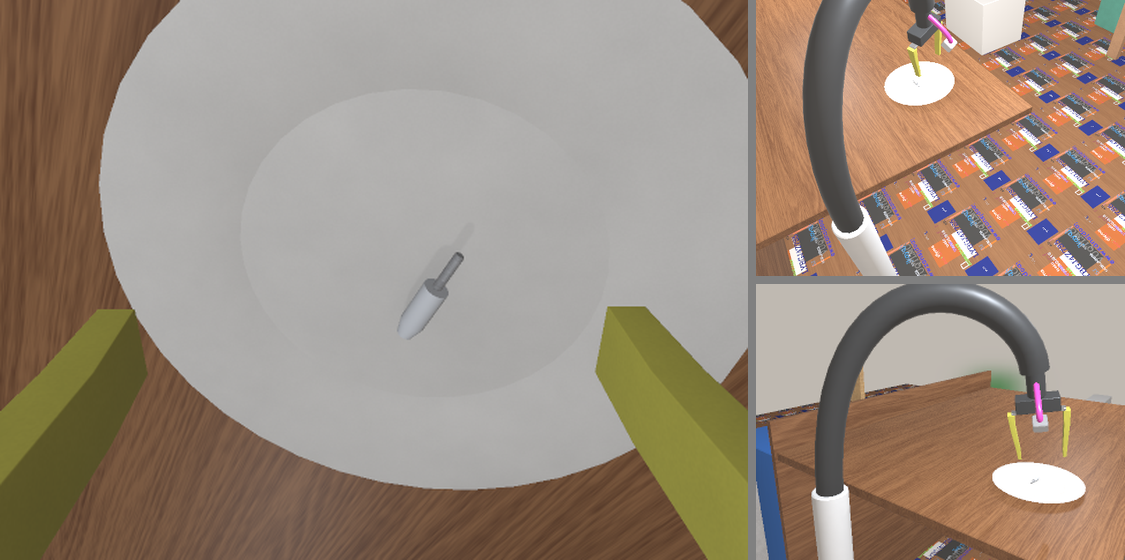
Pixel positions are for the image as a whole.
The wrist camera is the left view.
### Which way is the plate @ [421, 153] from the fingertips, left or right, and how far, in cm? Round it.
2 cm to the right

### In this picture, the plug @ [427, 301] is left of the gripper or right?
right

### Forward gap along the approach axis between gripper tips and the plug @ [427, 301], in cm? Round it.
around 10 cm

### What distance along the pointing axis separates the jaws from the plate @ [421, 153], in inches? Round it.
around 4 in

